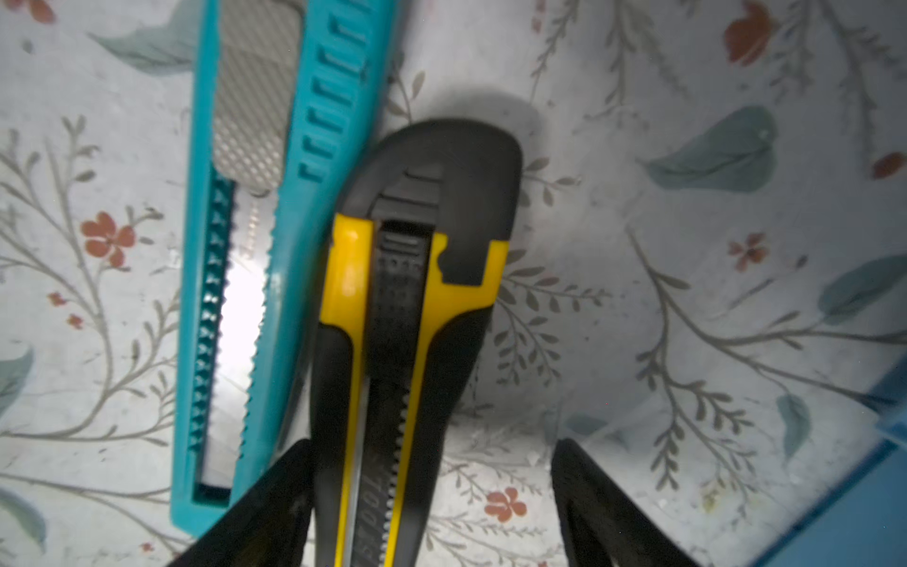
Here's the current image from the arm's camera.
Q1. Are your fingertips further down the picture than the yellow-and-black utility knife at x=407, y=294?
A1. yes

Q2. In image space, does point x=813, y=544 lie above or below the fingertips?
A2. below

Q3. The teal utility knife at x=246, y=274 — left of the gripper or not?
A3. yes

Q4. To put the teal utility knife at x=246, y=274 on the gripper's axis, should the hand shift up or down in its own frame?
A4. up

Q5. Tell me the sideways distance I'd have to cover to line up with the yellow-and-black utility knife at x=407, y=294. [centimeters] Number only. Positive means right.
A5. -0.5

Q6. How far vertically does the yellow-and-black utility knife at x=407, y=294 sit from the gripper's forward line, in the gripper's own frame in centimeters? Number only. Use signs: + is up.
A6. 5.3

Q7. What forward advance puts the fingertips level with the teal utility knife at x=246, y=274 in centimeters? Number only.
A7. 1.4

